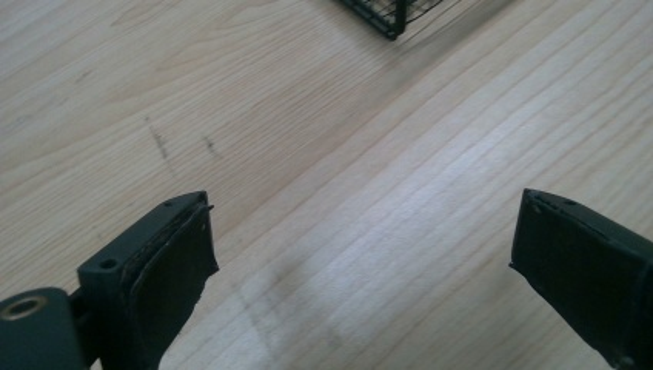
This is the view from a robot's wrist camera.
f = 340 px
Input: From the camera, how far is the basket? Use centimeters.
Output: 15.5
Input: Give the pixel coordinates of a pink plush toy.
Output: No pink plush toy in this image
